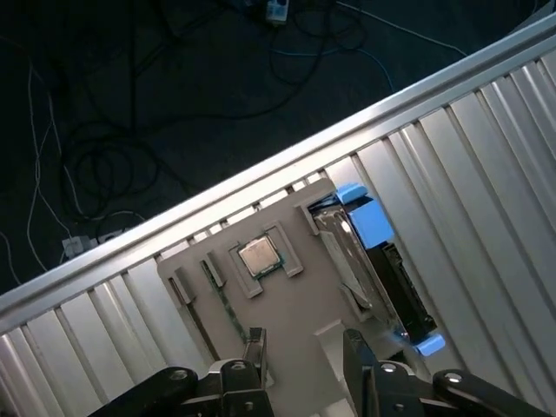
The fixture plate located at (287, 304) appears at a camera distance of 362 millimetres.
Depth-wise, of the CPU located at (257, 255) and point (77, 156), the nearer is the CPU located at (257, 255).
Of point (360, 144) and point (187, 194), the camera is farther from point (187, 194).
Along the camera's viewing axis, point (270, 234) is 355 millimetres out.
